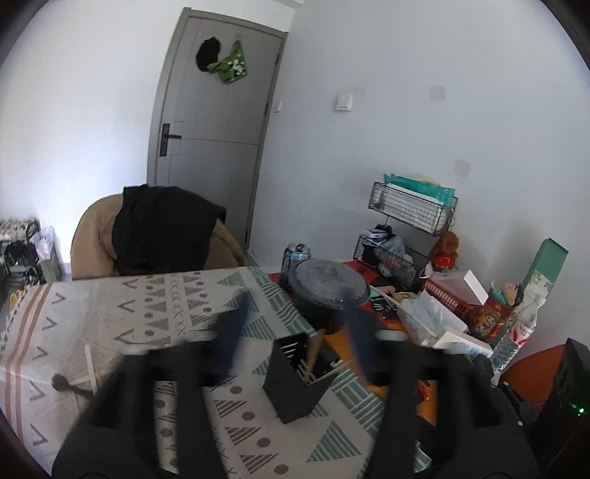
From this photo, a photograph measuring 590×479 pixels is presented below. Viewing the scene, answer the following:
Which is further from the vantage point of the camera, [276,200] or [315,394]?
[276,200]

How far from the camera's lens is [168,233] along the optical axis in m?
0.516

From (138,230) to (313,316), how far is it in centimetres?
45.8

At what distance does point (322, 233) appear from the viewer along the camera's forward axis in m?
1.190

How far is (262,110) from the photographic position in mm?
1566

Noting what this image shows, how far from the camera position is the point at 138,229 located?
46.7 cm

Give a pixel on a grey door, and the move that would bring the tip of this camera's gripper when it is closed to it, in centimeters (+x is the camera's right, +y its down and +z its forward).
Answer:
(210, 122), offset (-60.1, -85.1, 127.2)

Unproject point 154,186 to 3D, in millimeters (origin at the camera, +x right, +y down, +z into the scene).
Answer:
(-409, -143, 562)

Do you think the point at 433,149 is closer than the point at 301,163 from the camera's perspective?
Yes

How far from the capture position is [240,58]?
3.969 ft

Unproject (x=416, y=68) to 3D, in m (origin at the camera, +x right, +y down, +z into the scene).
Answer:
(0.486, -0.666, 0.619)

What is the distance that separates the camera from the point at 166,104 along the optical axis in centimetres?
116.1

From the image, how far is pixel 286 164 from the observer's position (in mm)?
1432

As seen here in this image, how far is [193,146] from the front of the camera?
4.630 feet

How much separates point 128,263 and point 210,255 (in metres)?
0.230

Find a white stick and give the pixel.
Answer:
[89, 365]

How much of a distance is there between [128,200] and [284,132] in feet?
3.903

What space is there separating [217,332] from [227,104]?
5.638 ft

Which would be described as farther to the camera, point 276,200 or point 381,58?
point 276,200
